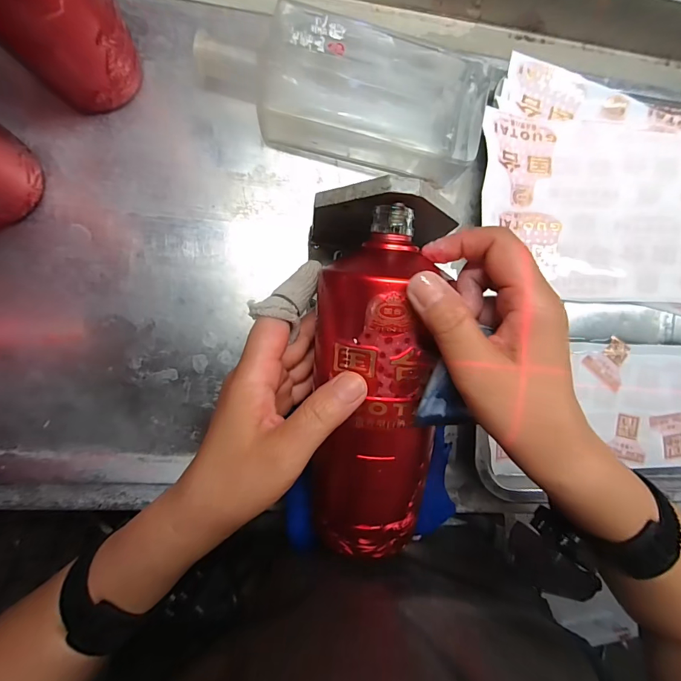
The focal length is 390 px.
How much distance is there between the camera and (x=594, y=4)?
33.8 centimetres

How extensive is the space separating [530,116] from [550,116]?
0.069ft

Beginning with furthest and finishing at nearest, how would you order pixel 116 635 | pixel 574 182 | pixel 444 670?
1. pixel 574 182
2. pixel 116 635
3. pixel 444 670

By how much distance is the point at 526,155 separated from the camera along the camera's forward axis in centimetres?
34.4

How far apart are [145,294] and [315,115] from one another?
19.6 cm

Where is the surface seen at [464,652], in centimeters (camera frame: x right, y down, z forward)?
(6.2, 15.4, 19.3)

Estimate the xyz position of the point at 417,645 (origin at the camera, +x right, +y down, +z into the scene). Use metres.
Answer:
(0.038, 0.147, 0.191)

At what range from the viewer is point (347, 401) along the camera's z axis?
201 millimetres

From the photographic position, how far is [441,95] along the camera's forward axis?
0.994ft

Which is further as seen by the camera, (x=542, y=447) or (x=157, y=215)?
(x=157, y=215)

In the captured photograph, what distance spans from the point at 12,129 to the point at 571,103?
470 millimetres

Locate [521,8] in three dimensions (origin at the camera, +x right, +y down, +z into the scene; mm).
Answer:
(173, -315, 357)

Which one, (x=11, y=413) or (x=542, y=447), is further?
(x=11, y=413)

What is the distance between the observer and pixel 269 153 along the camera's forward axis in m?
0.340

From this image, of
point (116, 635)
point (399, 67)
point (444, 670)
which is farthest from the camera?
point (399, 67)

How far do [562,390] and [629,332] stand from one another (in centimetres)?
25.8

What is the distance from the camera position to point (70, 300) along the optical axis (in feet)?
1.053

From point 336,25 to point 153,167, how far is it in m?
0.184

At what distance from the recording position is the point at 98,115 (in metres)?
0.325

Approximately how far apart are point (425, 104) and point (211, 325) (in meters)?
0.249

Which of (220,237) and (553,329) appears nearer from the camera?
(553,329)

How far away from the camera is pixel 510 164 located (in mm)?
338

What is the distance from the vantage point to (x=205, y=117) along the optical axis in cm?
33.4
